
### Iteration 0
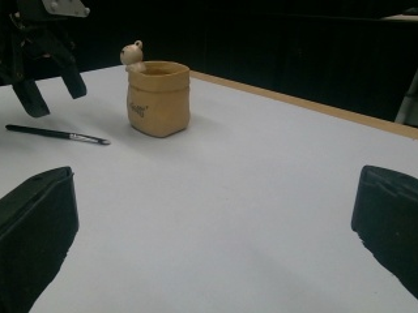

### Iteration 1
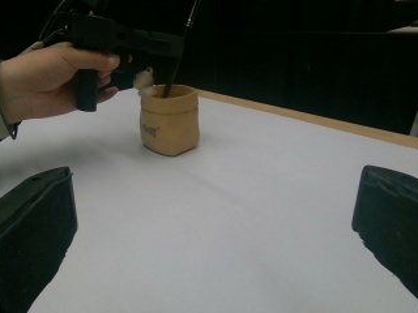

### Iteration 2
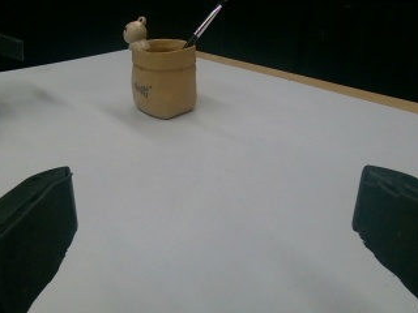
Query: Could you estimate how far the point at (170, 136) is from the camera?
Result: Depth: 30.3 centimetres.
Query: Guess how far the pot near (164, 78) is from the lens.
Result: I'd say 31.1 centimetres.
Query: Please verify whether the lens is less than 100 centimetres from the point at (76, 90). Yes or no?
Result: yes
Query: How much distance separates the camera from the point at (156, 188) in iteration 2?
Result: Close to 22.8 centimetres.
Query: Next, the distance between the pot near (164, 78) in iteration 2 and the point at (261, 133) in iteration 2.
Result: That's roughly 12.3 centimetres.
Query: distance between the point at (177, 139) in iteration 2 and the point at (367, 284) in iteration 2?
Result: Just about 20.3 centimetres.
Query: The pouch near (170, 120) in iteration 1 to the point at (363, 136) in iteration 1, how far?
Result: About 31.1 centimetres apart.
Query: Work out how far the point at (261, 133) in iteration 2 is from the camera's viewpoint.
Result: Looks like 31.0 centimetres.
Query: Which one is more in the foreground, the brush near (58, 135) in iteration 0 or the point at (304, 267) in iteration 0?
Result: The closer one is the point at (304, 267) in iteration 0.
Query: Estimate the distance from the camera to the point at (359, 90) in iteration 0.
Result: Its depth is about 167.4 centimetres.
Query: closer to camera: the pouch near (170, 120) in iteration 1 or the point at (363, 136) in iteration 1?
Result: Pretty sure it's the pouch near (170, 120) in iteration 1.
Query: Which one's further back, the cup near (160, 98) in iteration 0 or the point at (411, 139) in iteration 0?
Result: The more distant is the point at (411, 139) in iteration 0.
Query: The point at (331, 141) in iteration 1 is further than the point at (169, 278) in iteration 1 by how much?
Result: The point at (331, 141) in iteration 1 is 20.8 centimetres farther back.
